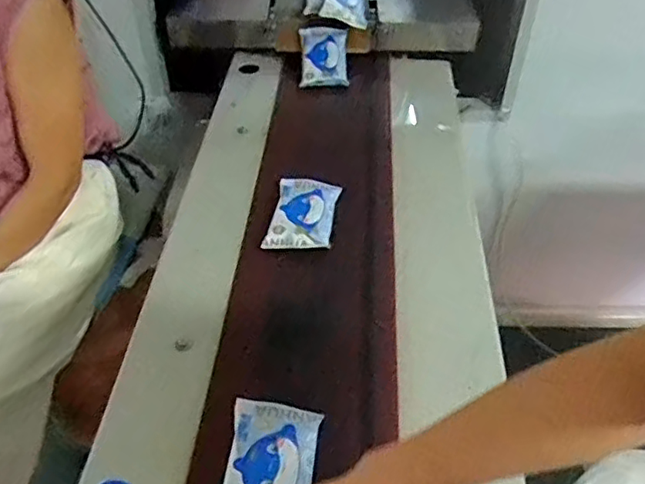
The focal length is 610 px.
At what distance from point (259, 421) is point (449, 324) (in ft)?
0.81

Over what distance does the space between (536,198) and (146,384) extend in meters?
1.07

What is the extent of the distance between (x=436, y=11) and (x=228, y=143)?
0.60 metres

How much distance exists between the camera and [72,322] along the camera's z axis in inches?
40.03

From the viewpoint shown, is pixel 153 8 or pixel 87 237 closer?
pixel 87 237

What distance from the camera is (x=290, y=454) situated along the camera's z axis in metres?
0.58

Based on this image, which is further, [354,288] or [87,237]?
[87,237]

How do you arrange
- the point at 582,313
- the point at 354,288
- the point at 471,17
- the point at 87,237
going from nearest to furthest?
the point at 354,288 → the point at 87,237 → the point at 471,17 → the point at 582,313

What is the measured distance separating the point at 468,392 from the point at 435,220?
27.7 cm

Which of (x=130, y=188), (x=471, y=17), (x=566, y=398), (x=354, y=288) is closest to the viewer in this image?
(x=566, y=398)

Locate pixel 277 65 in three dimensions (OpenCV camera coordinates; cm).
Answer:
(-8.6, -33.6, 116.7)

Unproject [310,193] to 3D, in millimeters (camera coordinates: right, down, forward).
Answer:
(-16, -69, 868)

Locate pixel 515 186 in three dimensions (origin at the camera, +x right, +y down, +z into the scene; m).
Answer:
(0.446, -0.129, 1.423)

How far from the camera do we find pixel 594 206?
4.716 ft

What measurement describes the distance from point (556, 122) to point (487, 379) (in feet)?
3.22

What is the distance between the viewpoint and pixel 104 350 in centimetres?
119.8

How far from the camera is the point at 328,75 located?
1.11 m

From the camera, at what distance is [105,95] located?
1.18 meters

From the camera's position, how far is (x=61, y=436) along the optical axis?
114.9 cm

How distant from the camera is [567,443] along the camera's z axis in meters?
0.39

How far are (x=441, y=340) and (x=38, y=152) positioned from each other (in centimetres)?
62.4

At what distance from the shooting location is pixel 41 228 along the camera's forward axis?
0.96m
